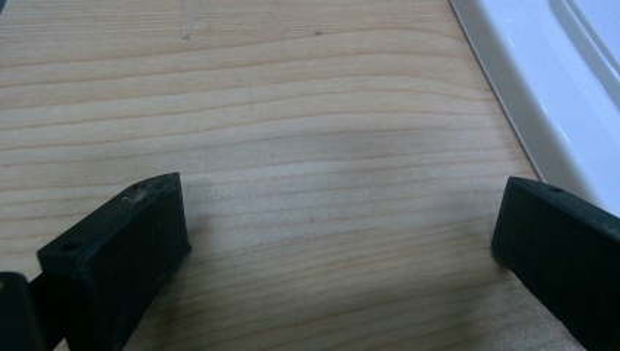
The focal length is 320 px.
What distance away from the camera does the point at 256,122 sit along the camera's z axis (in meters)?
0.115

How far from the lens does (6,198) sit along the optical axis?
0.103 meters

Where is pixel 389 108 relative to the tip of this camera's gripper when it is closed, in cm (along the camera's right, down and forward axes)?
(2.0, -3.2, 0.4)

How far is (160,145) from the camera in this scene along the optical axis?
111 millimetres

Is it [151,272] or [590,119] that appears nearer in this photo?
[151,272]

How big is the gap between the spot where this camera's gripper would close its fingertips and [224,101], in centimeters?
5.5

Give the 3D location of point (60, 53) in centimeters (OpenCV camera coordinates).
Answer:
(-10.2, -5.0, 12.9)

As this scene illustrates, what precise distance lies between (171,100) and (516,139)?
0.127 meters

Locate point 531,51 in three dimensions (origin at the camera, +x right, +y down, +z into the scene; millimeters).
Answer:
(81, -45, 115)

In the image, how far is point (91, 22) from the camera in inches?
5.35

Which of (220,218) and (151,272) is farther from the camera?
(220,218)

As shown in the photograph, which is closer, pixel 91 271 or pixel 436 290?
pixel 91 271

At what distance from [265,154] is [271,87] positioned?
0.096 feet

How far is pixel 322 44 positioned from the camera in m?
0.131

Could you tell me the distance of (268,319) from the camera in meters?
0.088

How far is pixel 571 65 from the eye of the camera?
118 mm

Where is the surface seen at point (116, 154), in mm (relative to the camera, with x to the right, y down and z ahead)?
(-67, -7, 110)

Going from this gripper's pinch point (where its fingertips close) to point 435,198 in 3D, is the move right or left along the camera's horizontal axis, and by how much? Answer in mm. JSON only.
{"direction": "right", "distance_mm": 31}

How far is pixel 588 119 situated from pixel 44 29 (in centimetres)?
21.1

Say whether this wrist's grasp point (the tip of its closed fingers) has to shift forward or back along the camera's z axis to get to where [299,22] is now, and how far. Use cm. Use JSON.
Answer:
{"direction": "forward", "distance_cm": 2.3}

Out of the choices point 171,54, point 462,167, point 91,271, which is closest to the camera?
point 91,271

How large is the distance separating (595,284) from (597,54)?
0.103 meters

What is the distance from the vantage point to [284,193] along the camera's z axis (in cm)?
10.4

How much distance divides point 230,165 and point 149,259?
45mm

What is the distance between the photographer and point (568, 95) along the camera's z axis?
0.107 m

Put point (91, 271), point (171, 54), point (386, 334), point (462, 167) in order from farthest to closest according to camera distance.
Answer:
point (171, 54) > point (462, 167) > point (386, 334) > point (91, 271)
